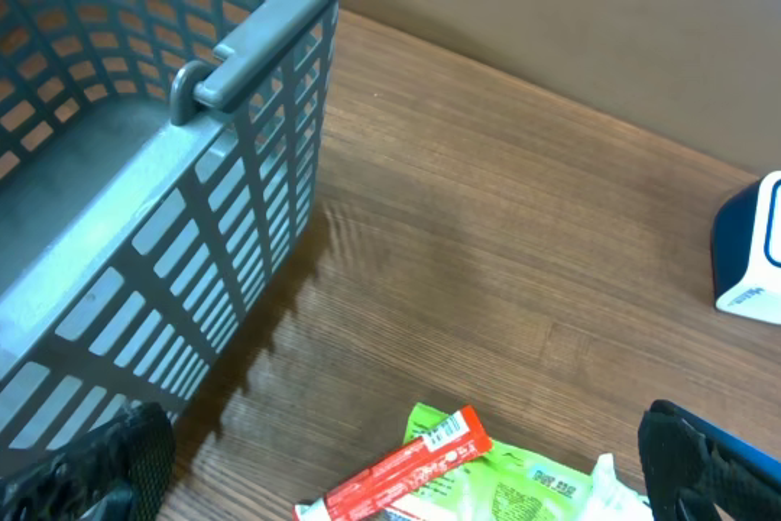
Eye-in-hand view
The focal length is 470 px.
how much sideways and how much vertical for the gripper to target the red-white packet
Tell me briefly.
Slide 1.3 inches to the right and 7.6 inches down.
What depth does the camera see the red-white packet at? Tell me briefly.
Close to 13.3 inches.
